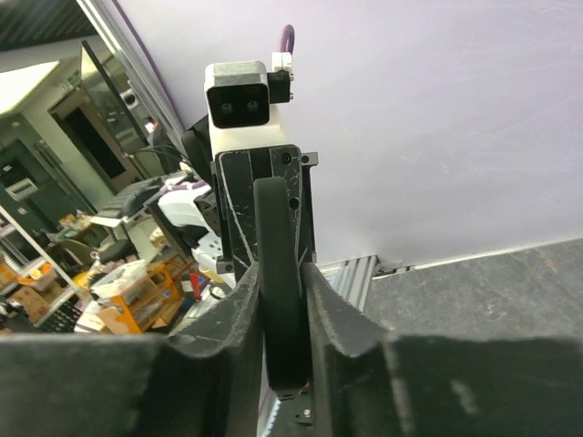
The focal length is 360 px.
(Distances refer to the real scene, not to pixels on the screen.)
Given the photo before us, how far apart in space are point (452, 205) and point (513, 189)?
0.108m

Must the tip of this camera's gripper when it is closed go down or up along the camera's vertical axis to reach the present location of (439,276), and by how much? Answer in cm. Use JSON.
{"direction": "down", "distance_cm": 8.9}

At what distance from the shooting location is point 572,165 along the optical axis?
0.596 metres

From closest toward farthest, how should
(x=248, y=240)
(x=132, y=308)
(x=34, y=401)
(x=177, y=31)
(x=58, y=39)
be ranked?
(x=34, y=401)
(x=248, y=240)
(x=177, y=31)
(x=132, y=308)
(x=58, y=39)

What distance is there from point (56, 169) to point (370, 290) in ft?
15.857

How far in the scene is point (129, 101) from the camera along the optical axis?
74.5cm

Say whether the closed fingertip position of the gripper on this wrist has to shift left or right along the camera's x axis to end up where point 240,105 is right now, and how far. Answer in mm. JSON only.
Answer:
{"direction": "left", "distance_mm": 32}

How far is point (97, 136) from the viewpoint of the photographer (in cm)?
466.5

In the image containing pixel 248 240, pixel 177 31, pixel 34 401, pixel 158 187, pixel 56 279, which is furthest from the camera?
pixel 56 279

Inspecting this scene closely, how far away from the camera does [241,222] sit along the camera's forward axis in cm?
23.5

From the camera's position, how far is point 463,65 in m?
0.573

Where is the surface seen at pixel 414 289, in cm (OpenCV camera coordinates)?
(24.1, 13.6, 68.5)

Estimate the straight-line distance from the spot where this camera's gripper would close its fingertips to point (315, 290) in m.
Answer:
0.042

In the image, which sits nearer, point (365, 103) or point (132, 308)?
point (365, 103)

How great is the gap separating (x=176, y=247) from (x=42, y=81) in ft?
15.735

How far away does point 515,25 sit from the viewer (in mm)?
522

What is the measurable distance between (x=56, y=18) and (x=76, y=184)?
1864 mm

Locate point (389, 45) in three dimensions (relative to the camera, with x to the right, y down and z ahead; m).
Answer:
(0.167, -0.291, 0.595)

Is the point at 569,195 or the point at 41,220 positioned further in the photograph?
the point at 41,220

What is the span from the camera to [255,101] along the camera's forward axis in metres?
0.247

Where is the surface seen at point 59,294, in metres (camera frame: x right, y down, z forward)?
(-2.308, 0.756, 3.537)

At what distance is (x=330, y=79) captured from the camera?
65.8 cm

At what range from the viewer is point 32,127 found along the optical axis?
4.267 m

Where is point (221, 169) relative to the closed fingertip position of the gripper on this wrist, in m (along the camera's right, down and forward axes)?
(-0.045, -0.055, 0.097)

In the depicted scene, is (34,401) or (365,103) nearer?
(34,401)

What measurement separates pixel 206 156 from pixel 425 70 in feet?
1.442

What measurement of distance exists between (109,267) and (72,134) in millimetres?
2338
